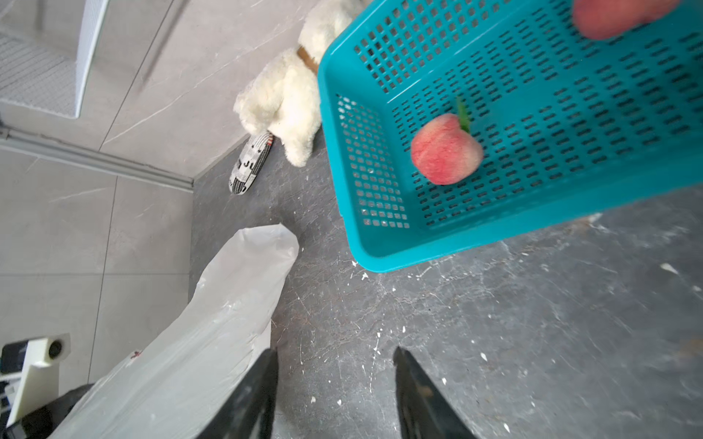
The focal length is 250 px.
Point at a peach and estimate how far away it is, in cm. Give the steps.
Position in the image: (445, 151)
Opposite edges: (424, 125), (465, 177)
Size in the image = sqrt((465 - 424)**2 + (177 - 125)**2) = 66 px
Physical size ~ 6.4 cm
Distance = focal length * physical size / size in the image = 250 * 6.4 / 66 = 24.2 cm
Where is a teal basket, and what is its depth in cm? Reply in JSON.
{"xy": [587, 113], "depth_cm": 22.3}
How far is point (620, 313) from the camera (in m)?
0.197
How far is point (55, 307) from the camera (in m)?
0.555
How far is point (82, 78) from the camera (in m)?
0.330
